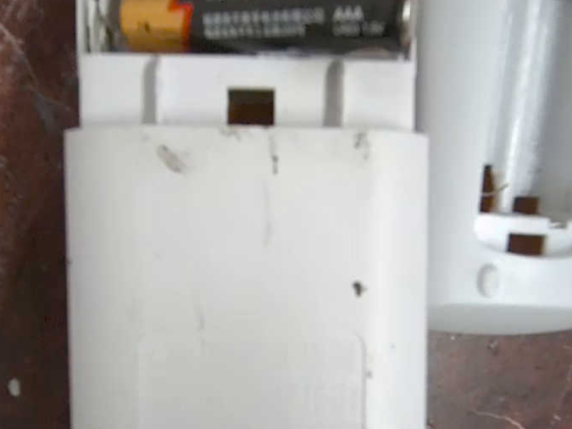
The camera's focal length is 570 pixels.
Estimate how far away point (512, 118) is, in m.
0.11
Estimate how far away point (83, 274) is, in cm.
8.0
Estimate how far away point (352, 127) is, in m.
0.08
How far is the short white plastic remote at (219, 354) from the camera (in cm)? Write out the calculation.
Real span ≈ 5.1 cm
Opposite edges: (70, 354), (424, 355)
Apparent span = √((424 − 70)² + (355 − 354)²) = 354 px
Distance = focal length × real span ÷ apparent span = 570 × 5.1 ÷ 354 = 8.2 cm
